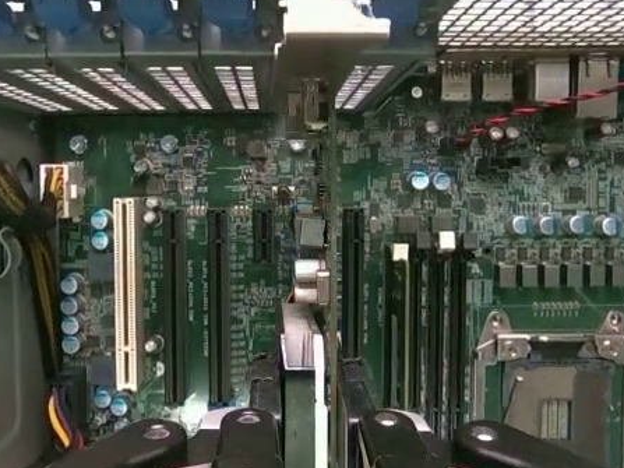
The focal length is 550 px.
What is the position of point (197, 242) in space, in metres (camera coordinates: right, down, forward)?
(-0.053, 0.004, 0.253)

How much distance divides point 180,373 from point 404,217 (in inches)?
4.95

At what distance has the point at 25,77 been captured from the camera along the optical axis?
0.533 ft

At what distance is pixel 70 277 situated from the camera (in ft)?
0.799

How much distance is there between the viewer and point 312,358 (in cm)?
13.8

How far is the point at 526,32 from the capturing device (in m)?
0.202

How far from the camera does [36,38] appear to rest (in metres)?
0.138

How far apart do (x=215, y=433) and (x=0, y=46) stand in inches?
4.42

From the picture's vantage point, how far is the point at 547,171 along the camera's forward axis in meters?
0.262

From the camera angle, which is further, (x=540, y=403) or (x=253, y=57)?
(x=540, y=403)

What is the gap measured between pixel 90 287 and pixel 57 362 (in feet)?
0.124

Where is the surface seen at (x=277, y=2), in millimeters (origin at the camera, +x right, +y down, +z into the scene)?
(-9, -60, 141)

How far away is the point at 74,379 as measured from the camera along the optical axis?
240 mm

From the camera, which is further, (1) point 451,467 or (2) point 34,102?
(2) point 34,102

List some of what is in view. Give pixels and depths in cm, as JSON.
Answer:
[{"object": "board", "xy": [235, 169], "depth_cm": 25.2}]

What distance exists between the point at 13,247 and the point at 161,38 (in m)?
0.117

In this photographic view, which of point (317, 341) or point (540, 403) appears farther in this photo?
point (540, 403)

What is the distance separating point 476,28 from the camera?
195 mm
